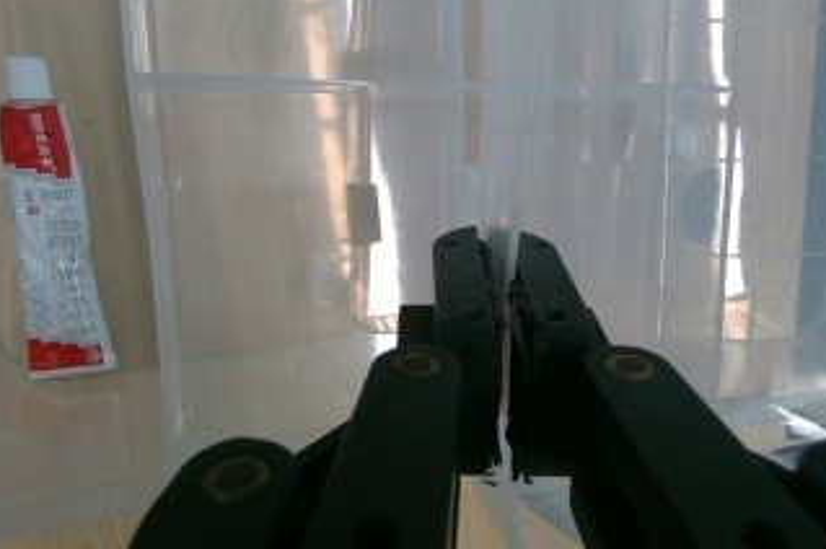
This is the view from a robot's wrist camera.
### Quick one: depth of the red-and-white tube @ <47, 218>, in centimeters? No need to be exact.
21 centimeters or so.

